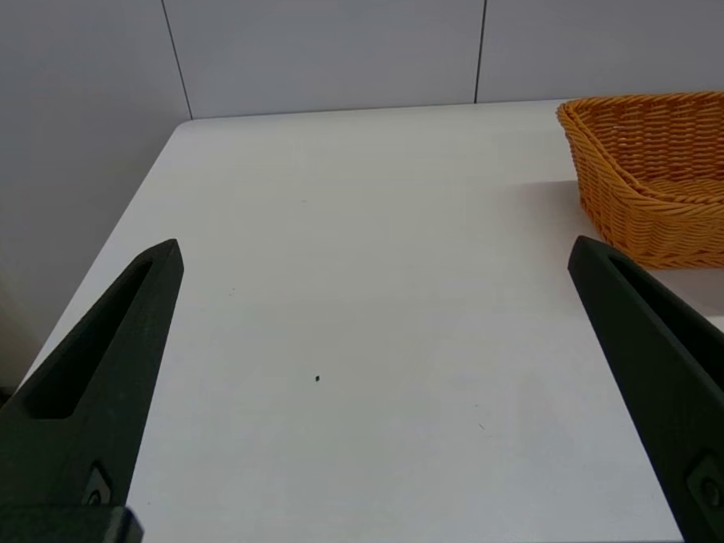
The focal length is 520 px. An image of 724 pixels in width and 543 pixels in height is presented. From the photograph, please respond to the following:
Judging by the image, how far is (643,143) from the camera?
1.690 feet

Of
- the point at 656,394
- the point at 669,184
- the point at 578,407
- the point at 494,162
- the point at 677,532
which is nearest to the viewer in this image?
the point at 656,394

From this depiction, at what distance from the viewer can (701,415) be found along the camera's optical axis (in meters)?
0.080

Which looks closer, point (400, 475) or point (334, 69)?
point (400, 475)

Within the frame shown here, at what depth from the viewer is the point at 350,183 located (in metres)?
0.562

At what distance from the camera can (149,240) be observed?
0.492 meters

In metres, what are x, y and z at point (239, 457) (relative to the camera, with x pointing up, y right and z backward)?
(-0.116, -0.077, -0.318)

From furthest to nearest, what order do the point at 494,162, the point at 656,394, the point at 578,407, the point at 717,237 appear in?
the point at 494,162 > the point at 717,237 > the point at 578,407 > the point at 656,394

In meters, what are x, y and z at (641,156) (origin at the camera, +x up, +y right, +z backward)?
(0.114, 0.278, -0.521)

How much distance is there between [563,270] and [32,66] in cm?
66.7

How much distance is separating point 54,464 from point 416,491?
0.267 metres

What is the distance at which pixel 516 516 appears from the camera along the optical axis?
28.8 cm

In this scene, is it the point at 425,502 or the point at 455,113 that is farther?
the point at 455,113

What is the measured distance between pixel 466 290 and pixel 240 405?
20.3 cm

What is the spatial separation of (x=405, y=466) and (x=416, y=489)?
1.6 cm

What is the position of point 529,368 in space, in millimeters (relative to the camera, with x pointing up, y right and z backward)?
(-68, 118, -368)

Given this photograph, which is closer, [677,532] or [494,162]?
[677,532]

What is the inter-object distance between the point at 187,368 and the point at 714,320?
399 millimetres

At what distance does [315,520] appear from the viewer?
0.287 meters

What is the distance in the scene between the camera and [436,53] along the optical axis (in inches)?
25.99

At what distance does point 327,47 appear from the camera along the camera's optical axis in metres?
0.647

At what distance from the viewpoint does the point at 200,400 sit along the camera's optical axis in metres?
0.351

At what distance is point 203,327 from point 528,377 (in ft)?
0.808
